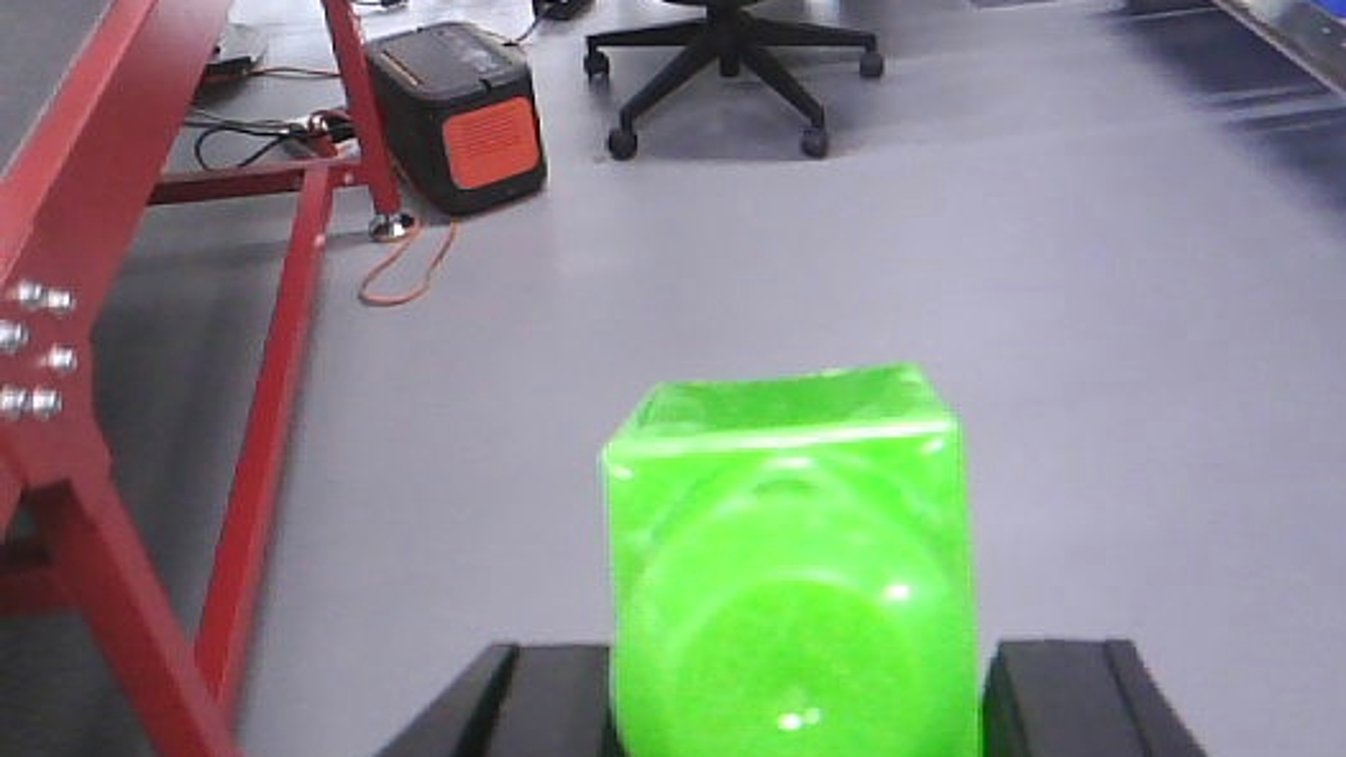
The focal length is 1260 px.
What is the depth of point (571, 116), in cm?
263.0
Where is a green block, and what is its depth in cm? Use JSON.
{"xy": [789, 579], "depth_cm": 9.1}
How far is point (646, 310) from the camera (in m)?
2.071
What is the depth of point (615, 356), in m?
1.969
